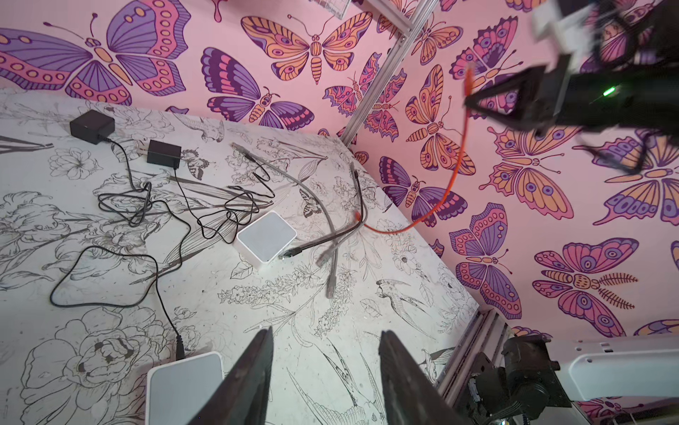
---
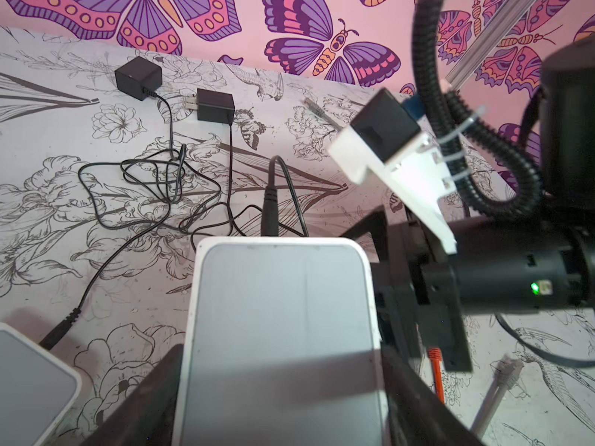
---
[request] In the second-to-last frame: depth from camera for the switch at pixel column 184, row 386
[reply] about 24.1cm
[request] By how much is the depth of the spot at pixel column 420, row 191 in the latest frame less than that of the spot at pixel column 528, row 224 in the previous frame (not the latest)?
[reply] 47.4cm
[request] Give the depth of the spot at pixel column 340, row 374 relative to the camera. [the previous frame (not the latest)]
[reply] about 34.9cm
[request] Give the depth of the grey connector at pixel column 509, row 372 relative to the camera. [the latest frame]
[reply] about 29.9cm
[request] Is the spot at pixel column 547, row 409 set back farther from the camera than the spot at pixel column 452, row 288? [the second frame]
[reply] yes
